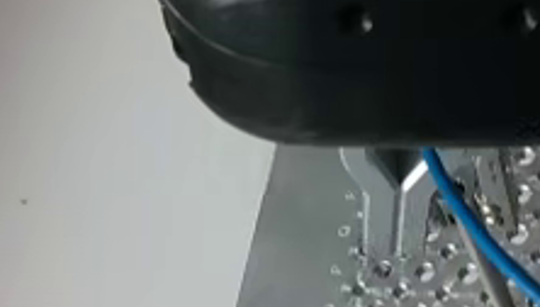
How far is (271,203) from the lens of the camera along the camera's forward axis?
385 mm

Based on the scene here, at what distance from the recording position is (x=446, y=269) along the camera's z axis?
12.84 inches

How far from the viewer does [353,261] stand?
34.7 centimetres

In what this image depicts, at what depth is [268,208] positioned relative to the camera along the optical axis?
384 mm

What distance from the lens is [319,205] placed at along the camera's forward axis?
1.217ft

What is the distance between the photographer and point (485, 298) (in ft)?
1.03

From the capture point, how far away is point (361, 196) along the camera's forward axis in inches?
14.33

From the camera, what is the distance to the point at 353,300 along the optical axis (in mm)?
337

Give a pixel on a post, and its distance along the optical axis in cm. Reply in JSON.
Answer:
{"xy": [497, 298], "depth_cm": 28.6}
